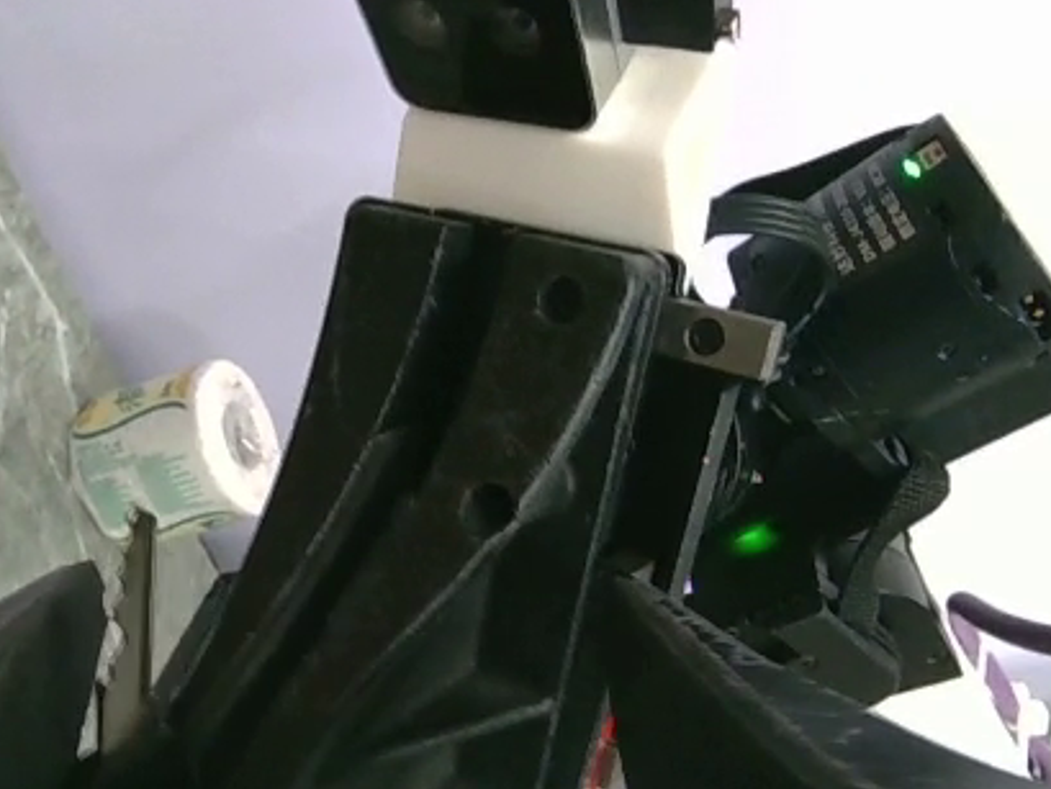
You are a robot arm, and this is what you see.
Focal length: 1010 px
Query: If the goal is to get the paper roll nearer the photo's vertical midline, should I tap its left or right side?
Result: left
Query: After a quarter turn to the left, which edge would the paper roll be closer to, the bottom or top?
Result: bottom
